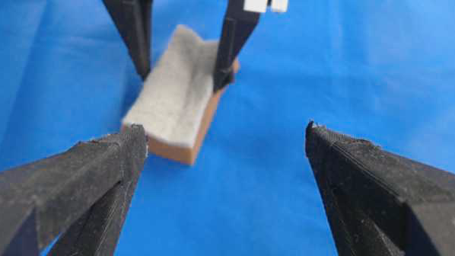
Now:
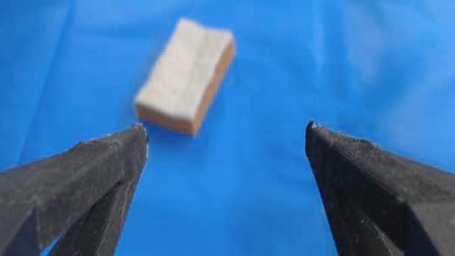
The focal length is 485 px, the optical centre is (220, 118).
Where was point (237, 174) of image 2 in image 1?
[240, 214]
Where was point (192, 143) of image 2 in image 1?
[188, 173]
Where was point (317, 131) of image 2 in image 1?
on the gripper
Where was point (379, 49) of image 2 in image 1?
[405, 61]
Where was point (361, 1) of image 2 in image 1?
[385, 1]
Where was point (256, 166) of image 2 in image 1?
[262, 204]
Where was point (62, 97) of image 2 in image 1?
[40, 115]
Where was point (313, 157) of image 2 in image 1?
on the gripper
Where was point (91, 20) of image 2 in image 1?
[76, 19]
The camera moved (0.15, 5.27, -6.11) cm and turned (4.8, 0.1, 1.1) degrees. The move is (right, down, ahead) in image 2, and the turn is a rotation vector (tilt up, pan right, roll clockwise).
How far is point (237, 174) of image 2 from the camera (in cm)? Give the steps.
Match in image 1: (240, 214)
Lens distortion: small
Without the rotation = (240, 214) rotated by (-4.8, -0.1, -1.1) degrees = (242, 257)
Shift in y = 257 - 174 = 83 px
Pixels from centre = 257 - 118 = 139 px
Depth = (focal length * move down - pixels from centre * move ahead) / shift = (485 * 5.27 - 139 * (-6.11)) / 83 = (2555.95 - (-849.29)) / 83 = 3405.24 / 83 = 41.0 cm
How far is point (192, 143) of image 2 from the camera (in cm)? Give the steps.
Match in image 1: (188, 173)
Lens distortion: small
Without the rotation = (188, 173) rotated by (-4.8, -0.1, -1.1) degrees = (188, 215)
Shift in y = 215 - 143 = 72 px
Pixels from centre = 215 - 118 = 97 px
Depth = (focal length * move down - pixels from centre * move ahead) / shift = (485 * 5.27 - 97 * (-6.11)) / 72 = (2555.95 - (-592.67)) / 72 = 3148.62 / 72 = 43.7 cm
